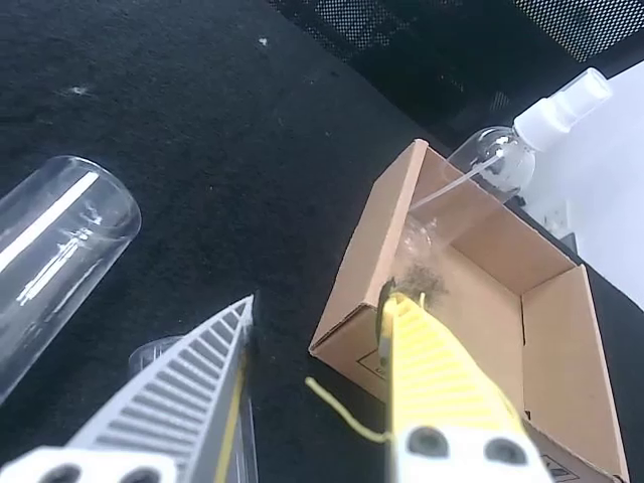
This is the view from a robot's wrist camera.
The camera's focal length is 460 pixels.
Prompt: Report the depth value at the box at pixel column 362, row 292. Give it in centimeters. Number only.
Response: 18.4

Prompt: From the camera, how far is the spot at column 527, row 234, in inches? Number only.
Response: 11.9

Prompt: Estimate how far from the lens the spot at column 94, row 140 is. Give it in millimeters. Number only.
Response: 214

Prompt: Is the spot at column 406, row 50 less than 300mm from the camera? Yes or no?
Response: no

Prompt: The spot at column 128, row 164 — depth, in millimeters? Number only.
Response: 216

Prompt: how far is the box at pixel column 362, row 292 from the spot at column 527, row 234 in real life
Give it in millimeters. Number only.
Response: 171

